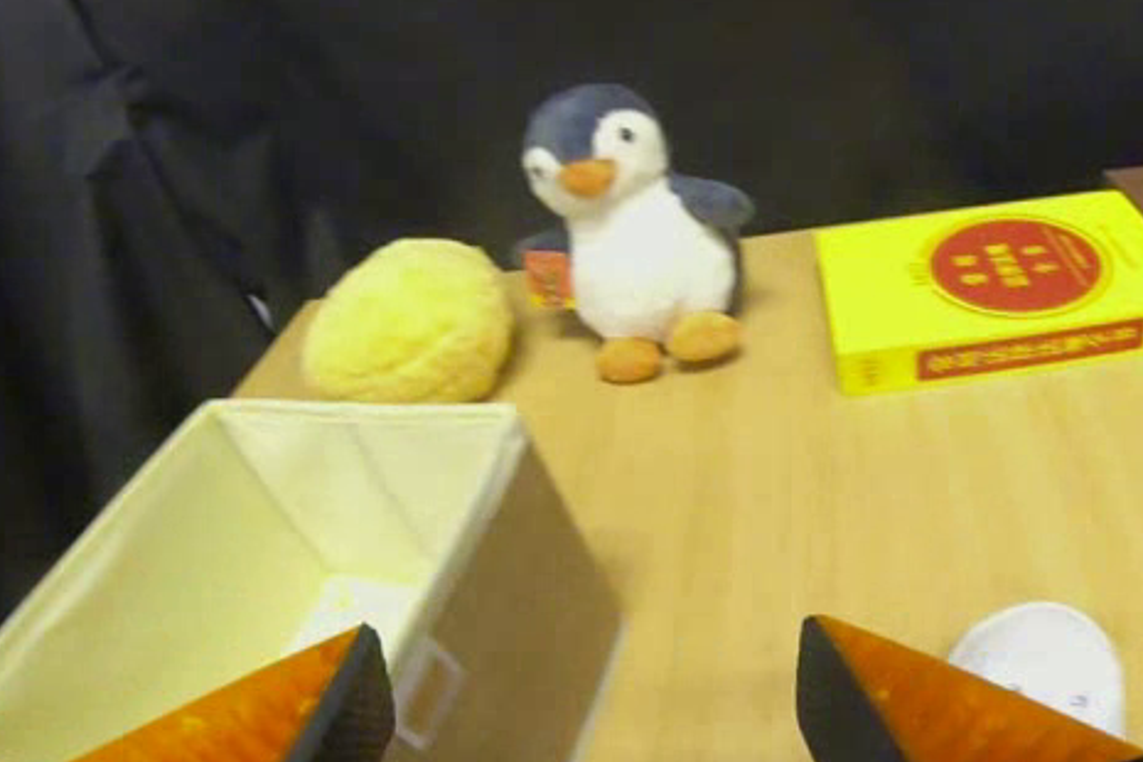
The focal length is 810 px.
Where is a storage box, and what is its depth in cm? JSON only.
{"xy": [286, 623], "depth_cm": 40.6}
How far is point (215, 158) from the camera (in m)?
0.956
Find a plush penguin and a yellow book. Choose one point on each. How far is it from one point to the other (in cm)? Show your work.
Plush penguin: pixel (635, 234), depth ≈ 54.9 cm
Yellow book: pixel (1011, 291), depth ≈ 48.5 cm
Difference in the image plane ≈ 25.4 cm
Depth difference = 54.9 - 48.5 = 6.4 cm
Total distance = sqrt(difference in the image plane^2 + depth difference^2) = sqrt(25.4^2 + 6.4^2) = 26.2 cm
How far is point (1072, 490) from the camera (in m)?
0.368
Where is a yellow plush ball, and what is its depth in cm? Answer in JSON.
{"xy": [406, 323], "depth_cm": 55.7}
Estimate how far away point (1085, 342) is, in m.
0.445
